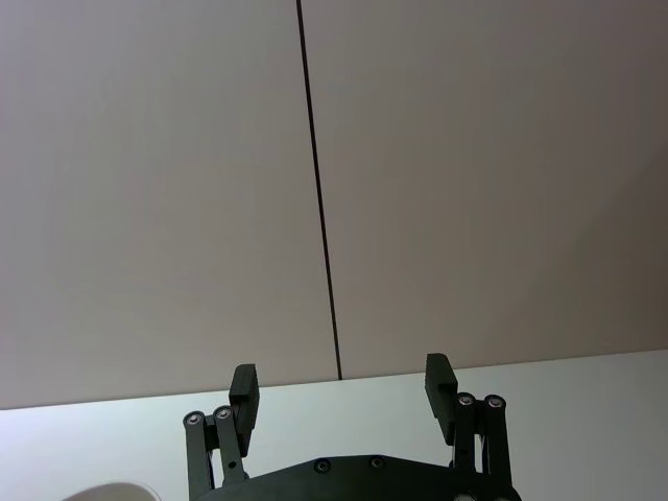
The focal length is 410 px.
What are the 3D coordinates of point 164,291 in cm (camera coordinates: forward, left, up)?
(47.6, 19.4, -4.7)

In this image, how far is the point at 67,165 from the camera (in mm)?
426

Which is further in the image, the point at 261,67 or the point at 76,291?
the point at 76,291

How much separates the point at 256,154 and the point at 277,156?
0.070 feet

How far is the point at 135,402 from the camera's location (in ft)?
1.689

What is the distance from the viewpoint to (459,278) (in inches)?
18.32

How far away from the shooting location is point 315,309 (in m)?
0.482

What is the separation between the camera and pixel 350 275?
1.530ft

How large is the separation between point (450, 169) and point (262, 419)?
0.346 metres

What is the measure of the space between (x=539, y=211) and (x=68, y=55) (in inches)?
19.57

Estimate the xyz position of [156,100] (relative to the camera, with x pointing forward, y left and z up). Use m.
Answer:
(0.404, 0.173, 0.149)

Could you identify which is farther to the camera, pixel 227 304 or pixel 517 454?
pixel 227 304

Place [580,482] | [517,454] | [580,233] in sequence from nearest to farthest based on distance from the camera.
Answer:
1. [580,482]
2. [517,454]
3. [580,233]

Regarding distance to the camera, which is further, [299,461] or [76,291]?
[76,291]

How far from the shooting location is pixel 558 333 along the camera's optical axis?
1.603 ft

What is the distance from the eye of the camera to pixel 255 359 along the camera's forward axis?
19.95 inches

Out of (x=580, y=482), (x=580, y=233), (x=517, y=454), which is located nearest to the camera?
(x=580, y=482)

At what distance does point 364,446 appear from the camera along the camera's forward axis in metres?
0.422

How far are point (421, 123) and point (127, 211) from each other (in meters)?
0.323

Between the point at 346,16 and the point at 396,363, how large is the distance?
1.264ft

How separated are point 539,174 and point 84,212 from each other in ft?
1.592

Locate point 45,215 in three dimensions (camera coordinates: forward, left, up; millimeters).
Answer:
(445, 312, 39)

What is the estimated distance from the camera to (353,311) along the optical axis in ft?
1.583
